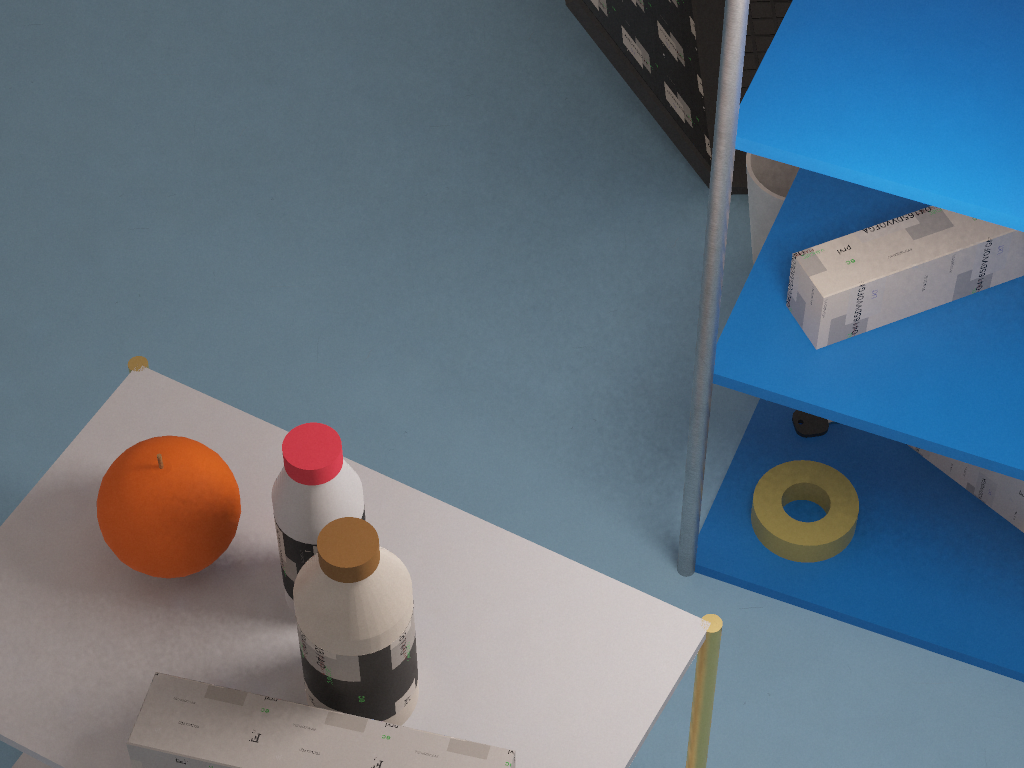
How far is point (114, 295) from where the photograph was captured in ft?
5.625

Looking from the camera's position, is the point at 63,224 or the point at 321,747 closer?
the point at 321,747

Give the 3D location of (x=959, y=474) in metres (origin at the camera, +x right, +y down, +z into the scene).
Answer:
(0.295, 0.060, 1.587)

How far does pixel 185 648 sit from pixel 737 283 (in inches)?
23.16

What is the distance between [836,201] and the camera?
4.886 ft

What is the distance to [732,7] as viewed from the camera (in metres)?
1.178

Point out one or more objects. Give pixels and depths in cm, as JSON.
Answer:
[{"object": "bottle", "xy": [357, 625], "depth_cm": 117.3}]

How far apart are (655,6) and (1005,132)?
56.8cm

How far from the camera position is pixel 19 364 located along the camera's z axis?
1.675 meters

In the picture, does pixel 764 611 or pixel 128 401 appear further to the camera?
pixel 764 611

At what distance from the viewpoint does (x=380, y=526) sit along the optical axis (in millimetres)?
1335

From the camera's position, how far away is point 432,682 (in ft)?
4.170

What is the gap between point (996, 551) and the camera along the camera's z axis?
1.560 meters

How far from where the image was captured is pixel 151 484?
1.267m

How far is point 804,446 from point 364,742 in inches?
20.12

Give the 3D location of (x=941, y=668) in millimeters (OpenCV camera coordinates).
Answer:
(270, 179, 1515)

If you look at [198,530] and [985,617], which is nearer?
[198,530]

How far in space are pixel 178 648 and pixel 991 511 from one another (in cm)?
57.8
